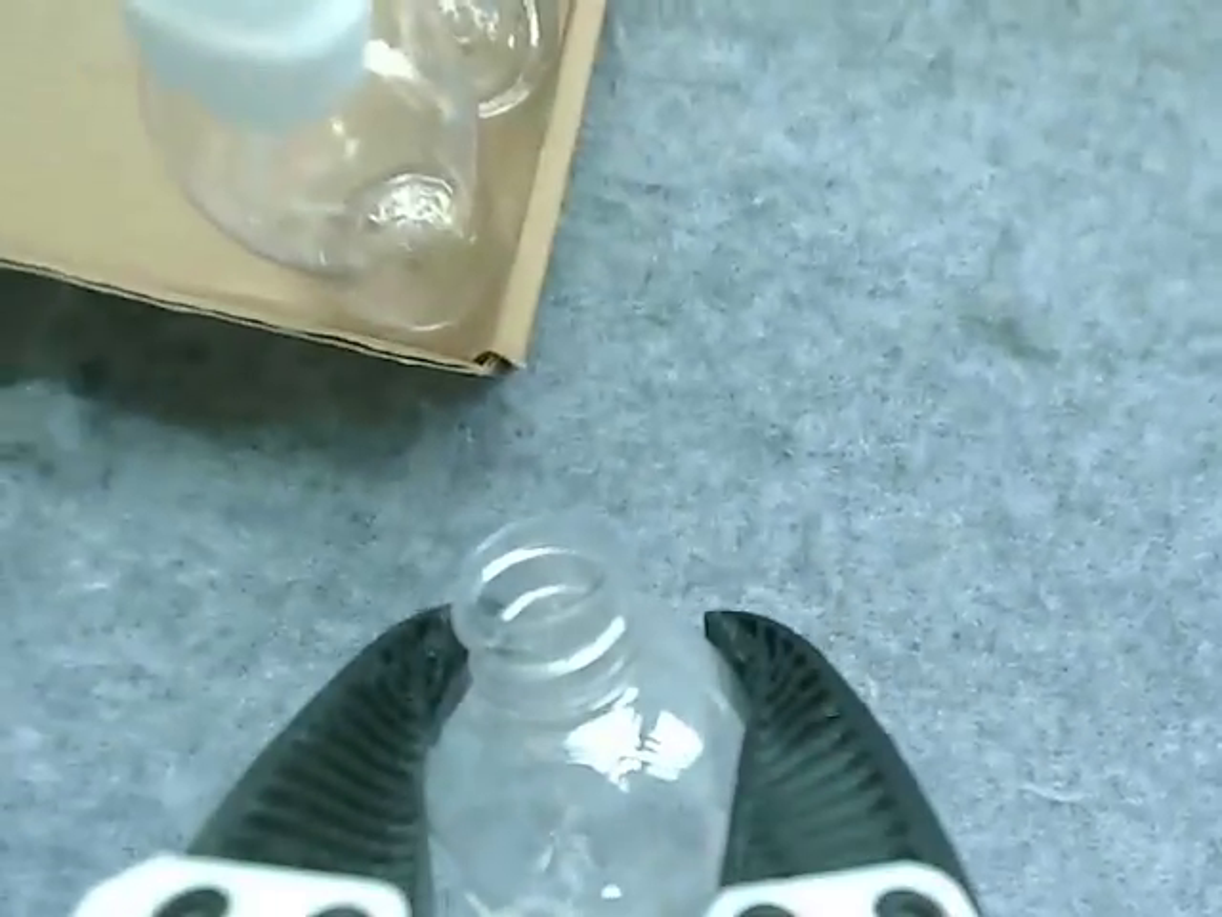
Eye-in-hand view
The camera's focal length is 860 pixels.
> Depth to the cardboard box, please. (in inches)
7.3 inches
